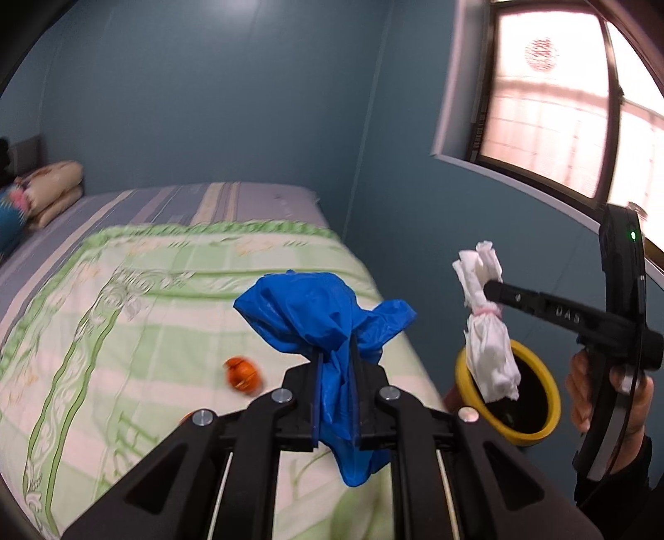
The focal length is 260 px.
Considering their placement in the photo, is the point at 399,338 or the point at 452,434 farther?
the point at 399,338

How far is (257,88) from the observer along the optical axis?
1.177m

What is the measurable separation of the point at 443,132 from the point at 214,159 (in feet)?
4.369

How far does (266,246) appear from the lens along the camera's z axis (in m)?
0.685

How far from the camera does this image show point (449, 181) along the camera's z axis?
2.635 ft

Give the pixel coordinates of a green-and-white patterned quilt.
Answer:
(136,332)

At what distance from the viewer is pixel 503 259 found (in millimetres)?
599

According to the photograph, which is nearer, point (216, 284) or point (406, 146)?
point (216, 284)

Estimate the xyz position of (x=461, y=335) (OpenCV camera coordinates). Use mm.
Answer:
(435, 177, 763)

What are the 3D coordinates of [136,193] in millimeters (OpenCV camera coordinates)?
(-1227, -555, 1183)

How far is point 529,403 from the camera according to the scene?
0.394m

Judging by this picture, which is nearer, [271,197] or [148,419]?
[148,419]

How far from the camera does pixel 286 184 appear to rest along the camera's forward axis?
1.584 meters

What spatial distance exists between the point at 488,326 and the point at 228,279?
52.5 cm

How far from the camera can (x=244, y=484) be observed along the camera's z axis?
0.043 metres

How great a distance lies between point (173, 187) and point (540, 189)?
1837mm

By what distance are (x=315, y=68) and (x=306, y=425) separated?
69.31 inches

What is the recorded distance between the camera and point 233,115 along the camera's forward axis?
1241 mm
